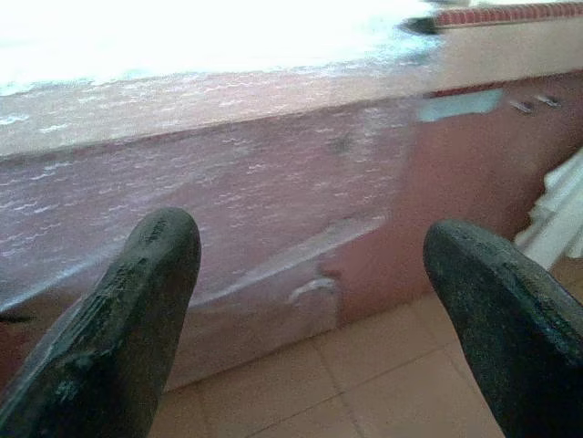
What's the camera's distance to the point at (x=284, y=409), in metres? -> 0.811 metres.
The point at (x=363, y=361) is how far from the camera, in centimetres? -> 87.7 centimetres.
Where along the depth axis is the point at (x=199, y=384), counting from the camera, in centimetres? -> 82.7 centimetres.
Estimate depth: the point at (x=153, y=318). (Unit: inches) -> 2.7 inches.
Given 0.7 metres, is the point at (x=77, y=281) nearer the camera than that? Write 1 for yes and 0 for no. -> 1
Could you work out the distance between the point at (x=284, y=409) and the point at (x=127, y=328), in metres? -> 0.853 metres.
